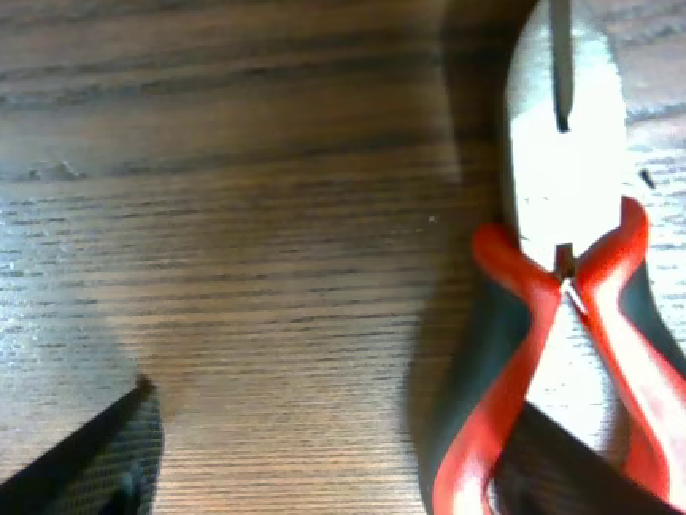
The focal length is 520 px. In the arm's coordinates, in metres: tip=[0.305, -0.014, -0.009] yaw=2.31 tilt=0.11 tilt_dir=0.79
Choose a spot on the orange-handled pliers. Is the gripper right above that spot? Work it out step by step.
Orange-handled pliers: pixel (575, 247)
Where the gripper would land: (321, 405)
Gap right in the picture ≈ 0.034 m
Gap up in the picture ≈ 0.042 m
Picture right, in the arm's axes = (cos(yaw), sin(yaw)) = (cos(2.31), sin(2.31)) = (-0.674, 0.739)
Picture up, in the arm's axes = (-sin(yaw), cos(yaw)) = (-0.739, -0.674)
Move = gap right × picture right + gap up × picture up = 0.034 × (-0.674, 0.739) + 0.042 × (-0.739, -0.674) = (-0.054, -0.003) m
Target = tip + move = (0.305, -0.014) + (-0.054, -0.003) = (0.251, -0.017) m
Distance to move = √((-0.054)² + (-0.003)²) = 0.054 m
Lined up (within 0.02 m)? 0.054 ≥ 0.02, so no
